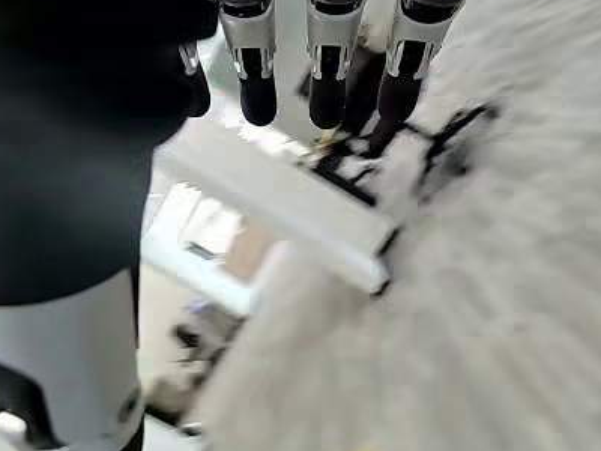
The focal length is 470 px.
- i need the depth for point [137, 193]
- 85 millimeters
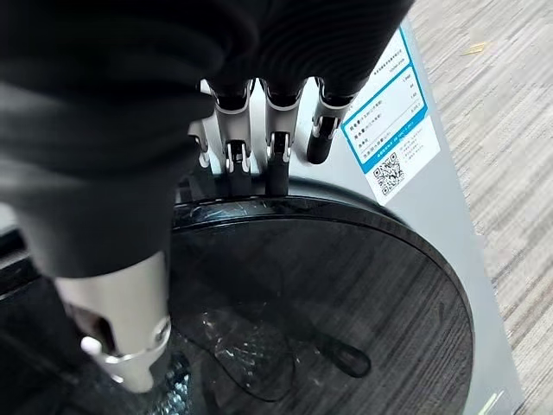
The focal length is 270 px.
- i need the depth for point [502, 107]
- 969 millimeters
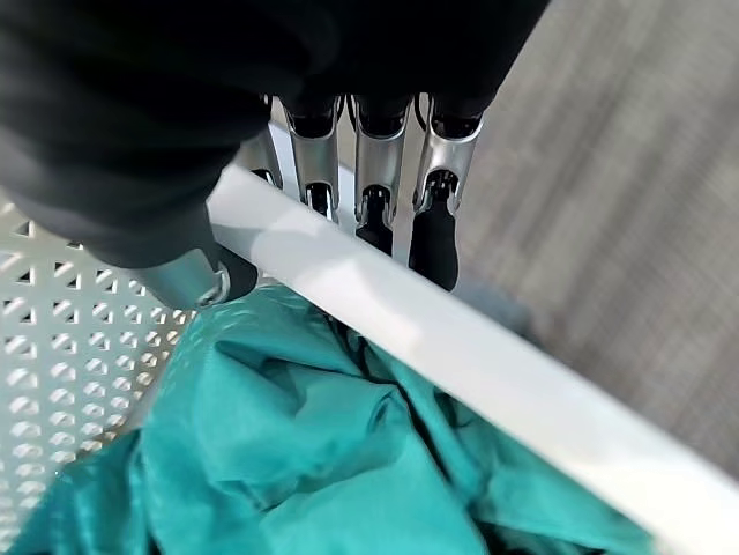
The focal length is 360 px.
- i need the depth for point [644, 362]
- 602 millimeters
